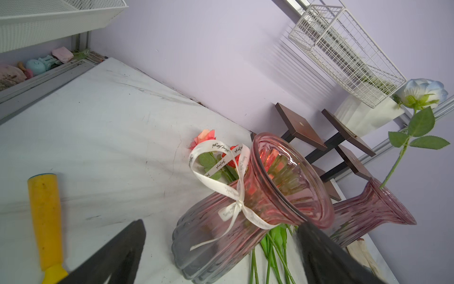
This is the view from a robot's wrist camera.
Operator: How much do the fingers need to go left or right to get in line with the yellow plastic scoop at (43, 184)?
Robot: left 218 mm
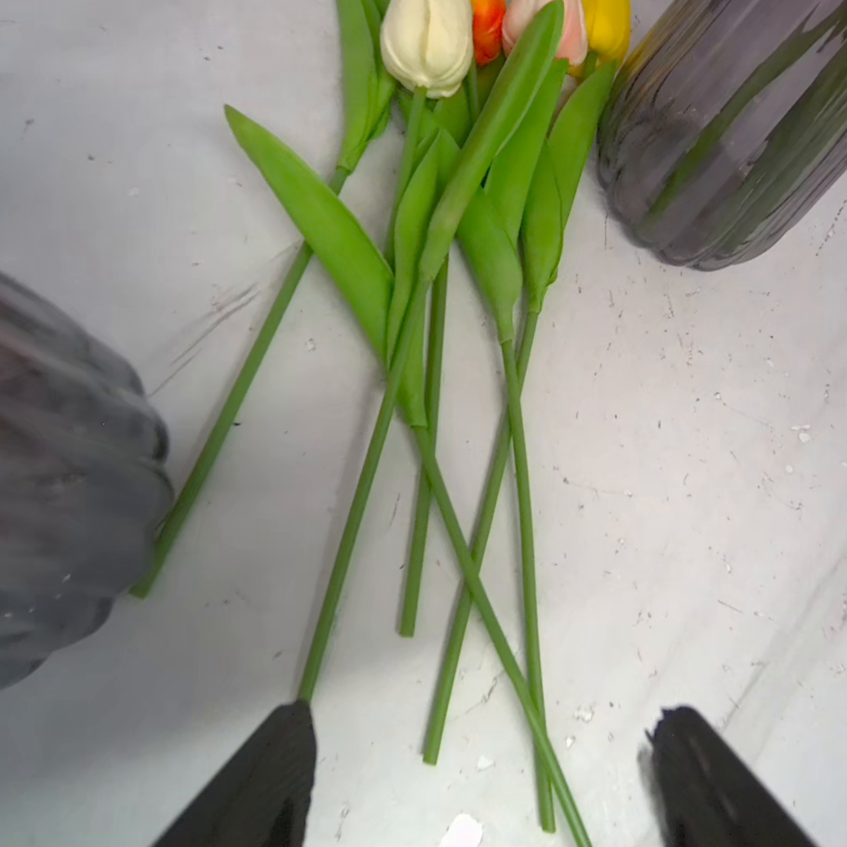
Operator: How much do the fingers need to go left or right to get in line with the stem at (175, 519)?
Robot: left 106 mm
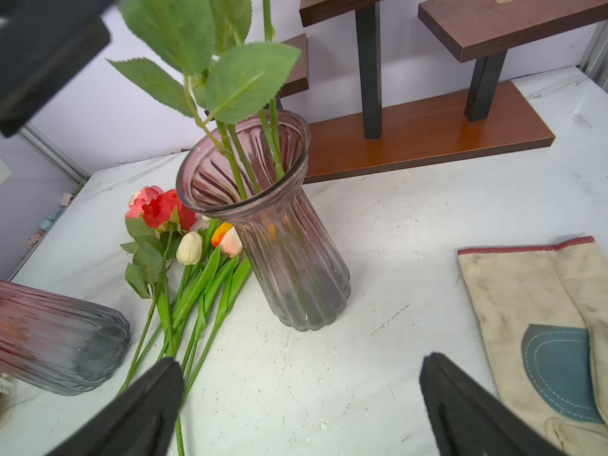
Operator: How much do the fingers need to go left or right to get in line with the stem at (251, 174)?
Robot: left 39 mm
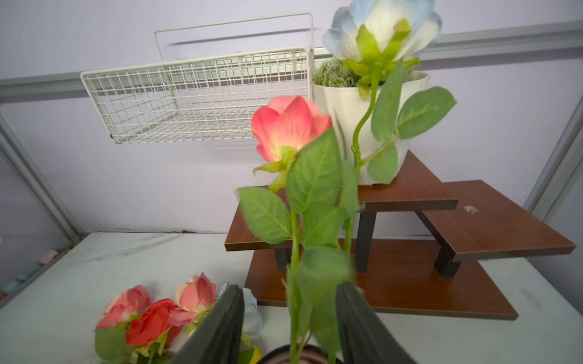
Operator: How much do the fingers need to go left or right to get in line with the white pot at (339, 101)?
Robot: right 55 mm
